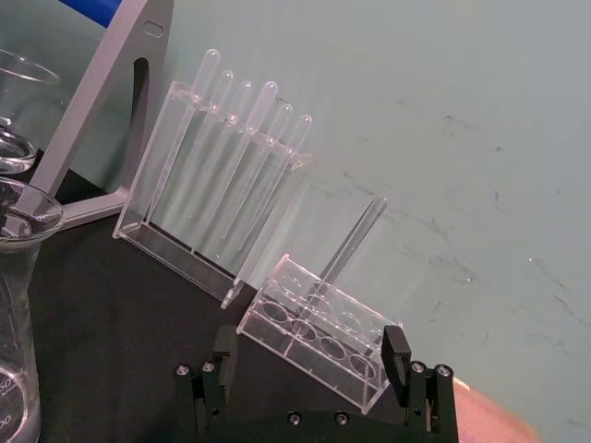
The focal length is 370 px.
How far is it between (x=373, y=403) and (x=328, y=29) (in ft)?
1.241

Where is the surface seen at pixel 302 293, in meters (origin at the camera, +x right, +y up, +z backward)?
(0.011, -0.085, -0.433)

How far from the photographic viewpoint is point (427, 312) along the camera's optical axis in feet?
1.354

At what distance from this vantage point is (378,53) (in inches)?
14.37

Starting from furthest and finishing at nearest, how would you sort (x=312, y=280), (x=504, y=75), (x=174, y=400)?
(x=312, y=280)
(x=504, y=75)
(x=174, y=400)

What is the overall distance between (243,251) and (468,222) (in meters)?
0.258

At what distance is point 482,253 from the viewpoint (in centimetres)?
38.2

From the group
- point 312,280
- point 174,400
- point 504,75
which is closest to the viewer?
point 174,400

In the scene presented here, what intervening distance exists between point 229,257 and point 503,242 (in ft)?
1.019

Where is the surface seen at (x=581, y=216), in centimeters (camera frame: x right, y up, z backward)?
(28.0, 0.5, -35.0)

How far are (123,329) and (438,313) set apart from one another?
0.325 metres

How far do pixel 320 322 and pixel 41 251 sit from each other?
11.81 inches

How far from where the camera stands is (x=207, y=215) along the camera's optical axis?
453 mm

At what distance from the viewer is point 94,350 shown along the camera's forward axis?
27.6 centimetres

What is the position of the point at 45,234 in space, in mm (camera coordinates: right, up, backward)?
(-93, -5, -135)

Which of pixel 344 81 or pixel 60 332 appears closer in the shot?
pixel 60 332

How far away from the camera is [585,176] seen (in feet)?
1.118

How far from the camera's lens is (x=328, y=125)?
39.5cm

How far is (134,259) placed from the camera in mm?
392

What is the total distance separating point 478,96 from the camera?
0.349 meters

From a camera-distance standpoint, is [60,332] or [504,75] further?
[504,75]

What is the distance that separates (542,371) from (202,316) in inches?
14.64
